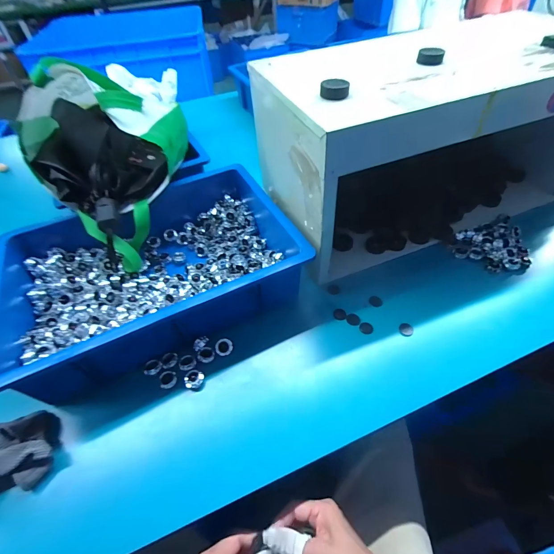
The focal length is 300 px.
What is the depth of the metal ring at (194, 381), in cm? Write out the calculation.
Endpoints: (194, 369), (194, 391)
Real span ≈ 3.1 cm
Span in pixels = 391 − 369 = 22 px
Distance from the camera = focal length × real span ÷ span in pixels = 300 × 3.1 ÷ 22 = 42.3 cm
